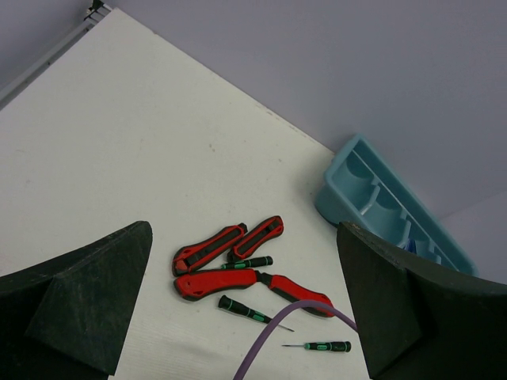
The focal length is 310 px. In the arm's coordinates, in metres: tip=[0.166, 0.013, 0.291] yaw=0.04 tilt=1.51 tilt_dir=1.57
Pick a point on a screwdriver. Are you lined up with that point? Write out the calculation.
Screwdriver: at (226, 304)
Where the gripper would land if it went straight down: (109, 335)
Error right in the image ≈ 0.147 m
Error up in the image ≈ 0.056 m
Image right, in the arm's axes = (cos(yaw), sin(yaw)) = (cos(0.04), sin(0.04)) = (0.999, 0.040)
Image up, in the arm's axes = (-sin(yaw), cos(yaw)) = (-0.040, 0.999)
Move = error right × image right + error up × image up = 0.147 × (0.999, 0.040) + 0.056 × (-0.040, 0.999) = (0.145, 0.062) m
Goal = tip + move = (0.166, 0.013) + (0.145, 0.062) = (0.311, 0.075) m
Length of the move = √(0.145² + 0.062²) = 0.158 m
Lined up (within 0.02 m)? 0.158 ≥ 0.02, so no
